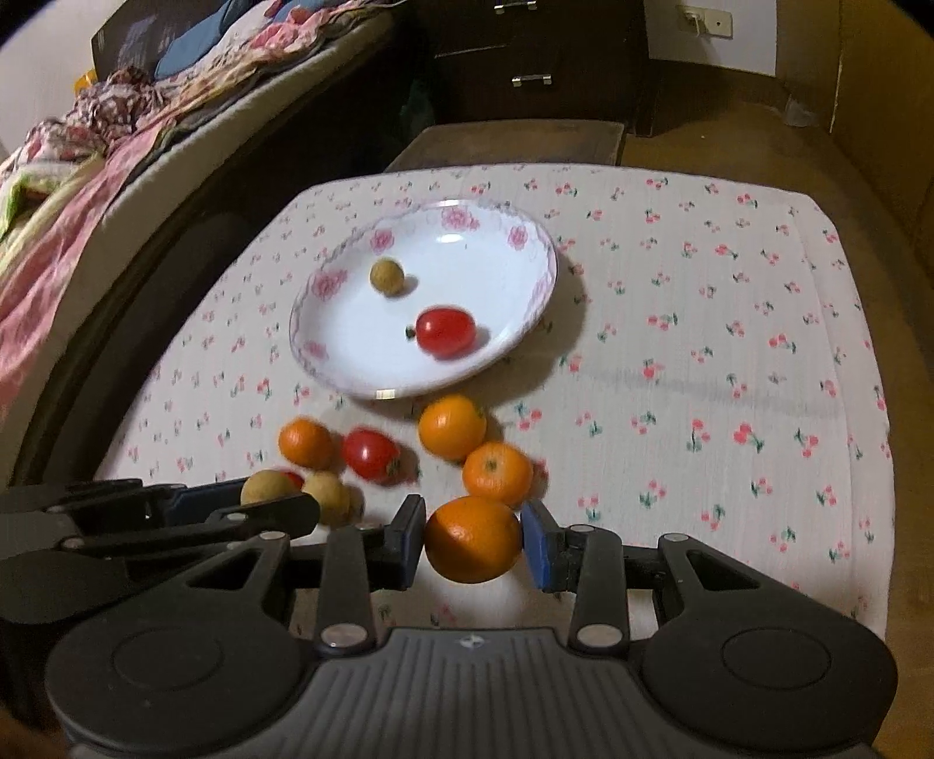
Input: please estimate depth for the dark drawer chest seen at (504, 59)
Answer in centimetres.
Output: 77.0
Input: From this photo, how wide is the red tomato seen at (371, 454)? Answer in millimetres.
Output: 26
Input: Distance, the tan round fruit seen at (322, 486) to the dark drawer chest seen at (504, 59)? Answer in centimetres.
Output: 101.6
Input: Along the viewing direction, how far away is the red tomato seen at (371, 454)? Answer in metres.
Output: 0.225
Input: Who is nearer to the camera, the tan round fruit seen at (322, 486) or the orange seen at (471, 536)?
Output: orange
